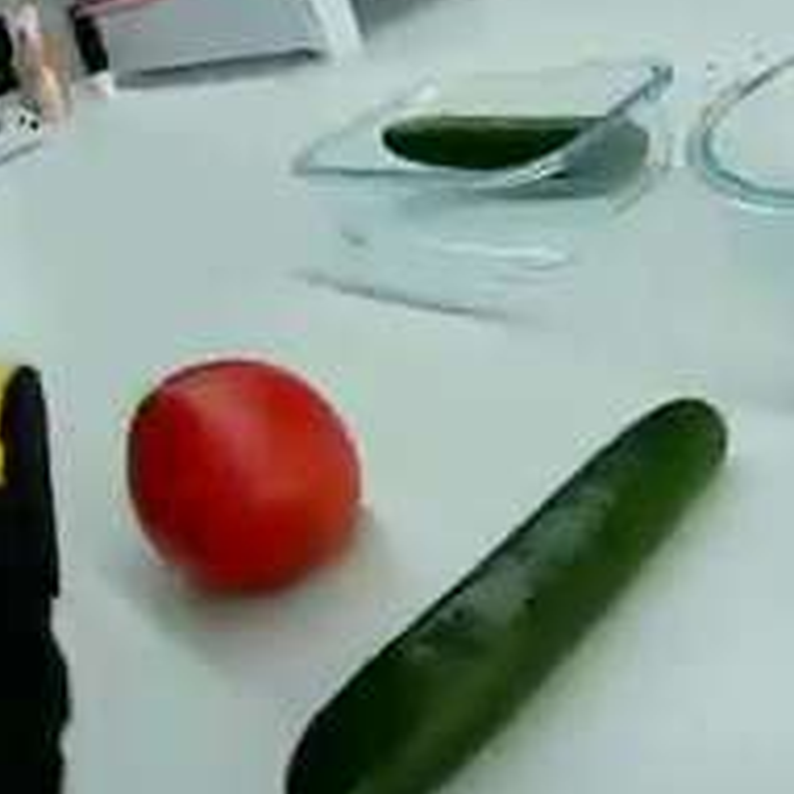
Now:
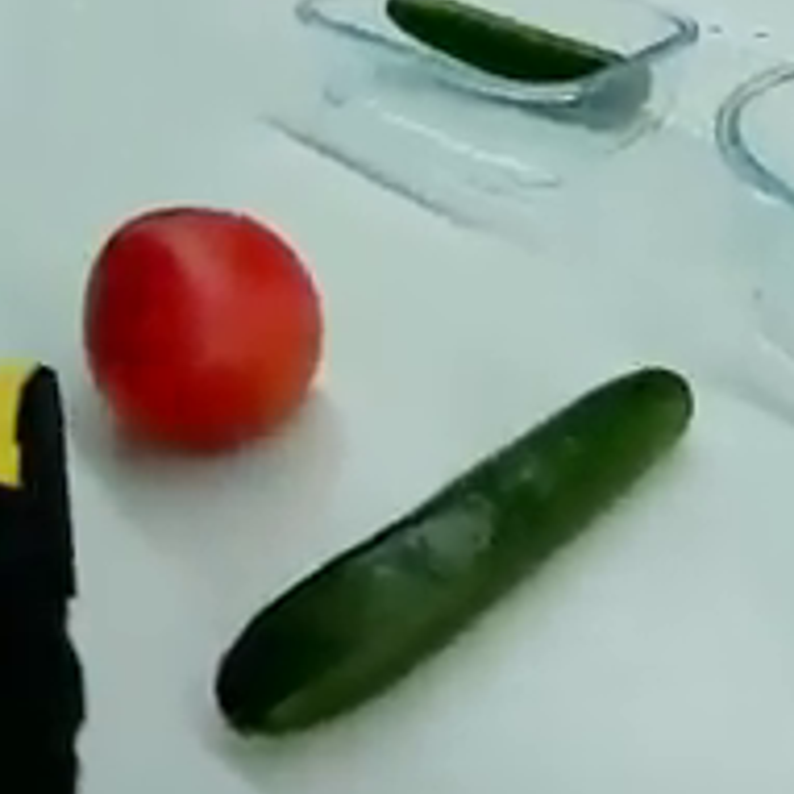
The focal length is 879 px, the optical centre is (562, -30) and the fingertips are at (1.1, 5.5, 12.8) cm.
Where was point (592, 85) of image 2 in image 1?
[574, 153]
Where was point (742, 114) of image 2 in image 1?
[713, 134]
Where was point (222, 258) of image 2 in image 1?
[249, 406]
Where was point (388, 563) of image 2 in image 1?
[429, 641]
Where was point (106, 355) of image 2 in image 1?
[151, 513]
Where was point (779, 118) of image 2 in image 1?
[751, 126]
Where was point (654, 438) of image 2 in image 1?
[695, 468]
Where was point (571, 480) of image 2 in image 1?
[609, 527]
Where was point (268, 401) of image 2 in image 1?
[316, 533]
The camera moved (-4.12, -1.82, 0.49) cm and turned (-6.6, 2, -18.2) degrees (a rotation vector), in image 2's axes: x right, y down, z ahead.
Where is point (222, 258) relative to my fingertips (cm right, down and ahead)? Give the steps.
Match in image 1: (249, 406)
Lens distortion: too large to triangulate
Estimated depth ≈ 22.3 cm
Right of the camera ≈ -9.5 cm
Down from the camera ≈ 8.1 cm
Offset = (right, down, depth) - fingertips = (-9.5, 8.1, 22.3) - (1.1, 5.5, 12.8) = (-10.6, 2.6, 9.5) cm
If I closed now, would that point be between the fingertips? no
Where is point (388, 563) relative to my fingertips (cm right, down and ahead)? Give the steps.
Match in image 1: (429, 641)
Lens distortion: too large to triangulate
Estimated depth ≈ 16.1 cm
Right of the camera ≈ -3.9 cm
Down from the camera ≈ 13.3 cm
Offset = (right, down, depth) - fingertips = (-3.9, 13.3, 16.1) - (1.1, 5.5, 12.8) = (-5.0, 7.8, 3.3) cm
If I closed now, would that point be between the fingertips? no
